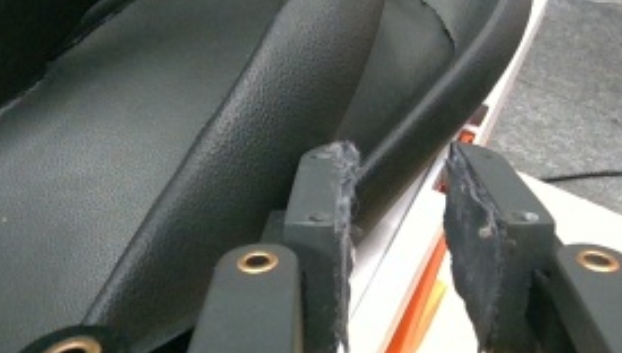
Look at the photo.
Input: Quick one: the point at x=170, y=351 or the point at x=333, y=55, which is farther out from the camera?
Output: Of the point at x=333, y=55 and the point at x=170, y=351, the camera is farther from the point at x=333, y=55.
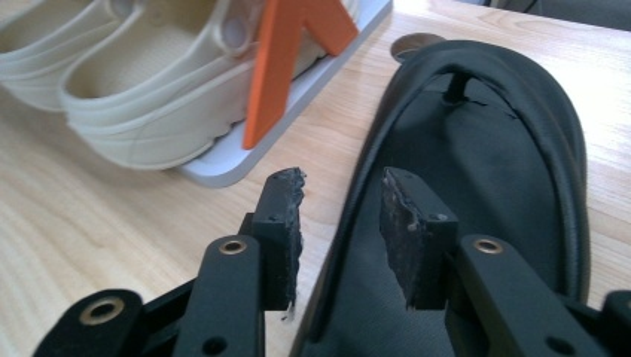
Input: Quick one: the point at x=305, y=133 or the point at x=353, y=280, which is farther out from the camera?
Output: Of the point at x=353, y=280 and the point at x=305, y=133, the camera is farther from the point at x=305, y=133.
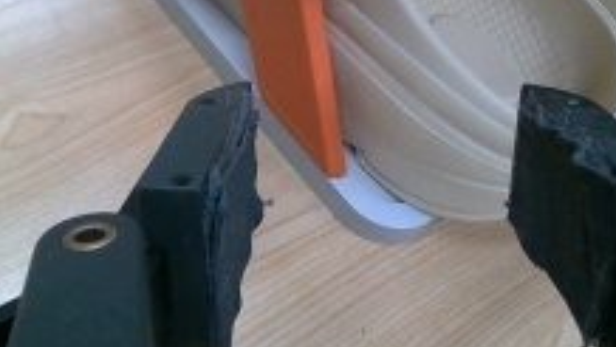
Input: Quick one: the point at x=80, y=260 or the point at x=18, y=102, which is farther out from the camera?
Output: Of the point at x=18, y=102 and the point at x=80, y=260, the camera is farther from the point at x=18, y=102.
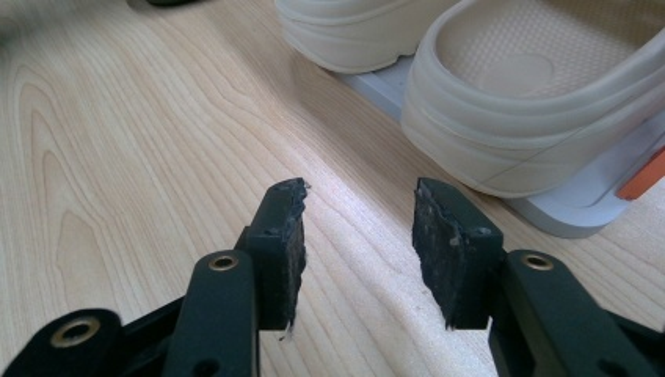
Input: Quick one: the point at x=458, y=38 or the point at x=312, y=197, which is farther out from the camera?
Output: Of the point at x=312, y=197 and the point at x=458, y=38, the camera is farther from the point at x=312, y=197.
